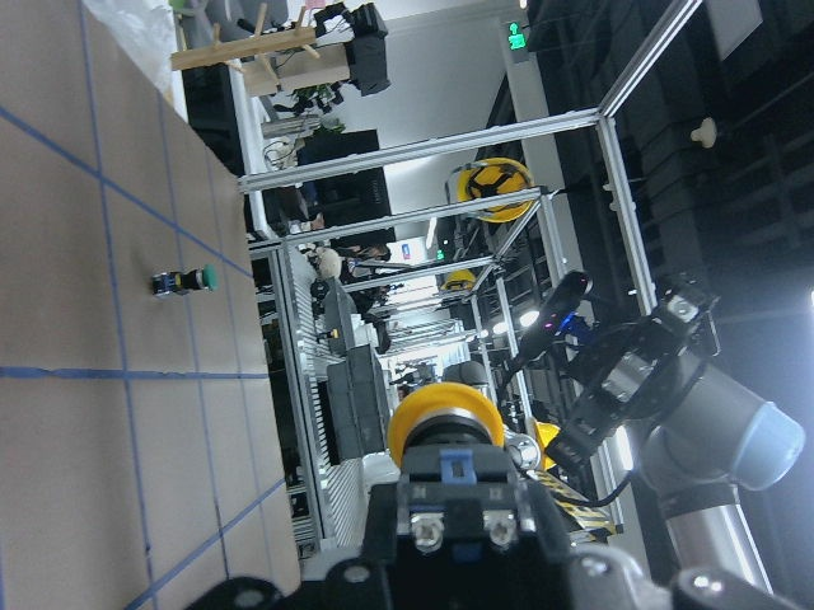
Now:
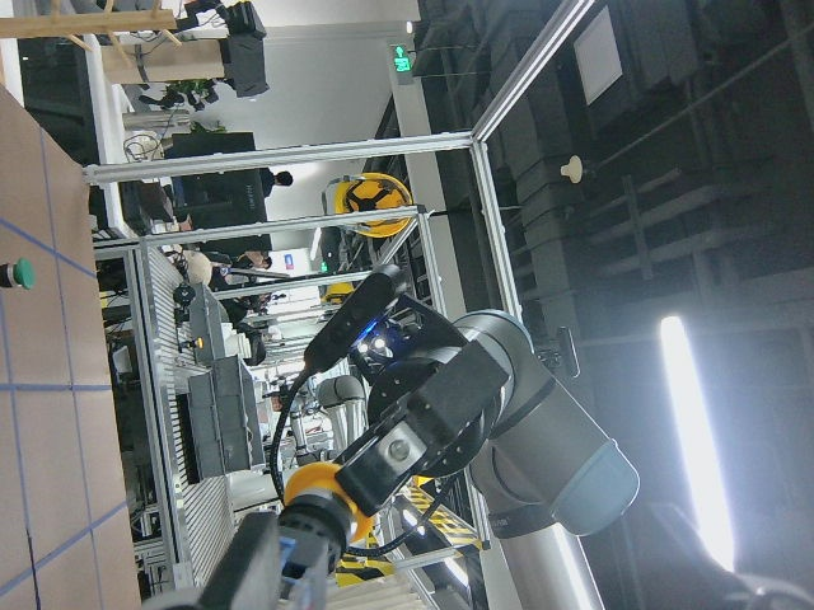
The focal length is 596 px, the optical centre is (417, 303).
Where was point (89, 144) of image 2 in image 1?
[235, 155]
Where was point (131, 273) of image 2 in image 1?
[275, 272]
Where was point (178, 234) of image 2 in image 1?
[313, 233]
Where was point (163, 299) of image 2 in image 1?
[302, 294]
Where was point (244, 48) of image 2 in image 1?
[368, 49]
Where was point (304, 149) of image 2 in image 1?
[431, 142]
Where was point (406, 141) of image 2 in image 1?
[530, 125]
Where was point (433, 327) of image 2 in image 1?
moved
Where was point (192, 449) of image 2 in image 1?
[333, 432]
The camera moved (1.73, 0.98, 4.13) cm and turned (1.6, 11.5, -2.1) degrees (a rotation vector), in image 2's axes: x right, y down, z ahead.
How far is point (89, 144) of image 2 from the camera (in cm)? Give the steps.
In image 1: (235, 155)
Lens distortion: small
With the camera's turn undone = (235, 155) rotated by (-1.6, -11.5, 2.1) degrees = (102, 151)
Shift in x = 102 - 89 = 13 px
Pixels from centre = 102 - 417 = -315 px
Depth = (focal length * move right - pixels from centre * move ahead) / shift = (596 * 1.73 - (-315) * 4.13) / 13 = (1031.08 - (-1300.95)) / 13 = 2332.03 / 13 = 179.4 cm
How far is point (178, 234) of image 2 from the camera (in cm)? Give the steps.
In image 1: (313, 233)
Lens distortion: small
With the camera's turn undone = (313, 233) rotated by (-1.6, -11.5, 2.1) degrees = (187, 240)
Shift in x = 187 - 178 = 9 px, too small to triangulate
Depth by eye ~ 178.9 cm
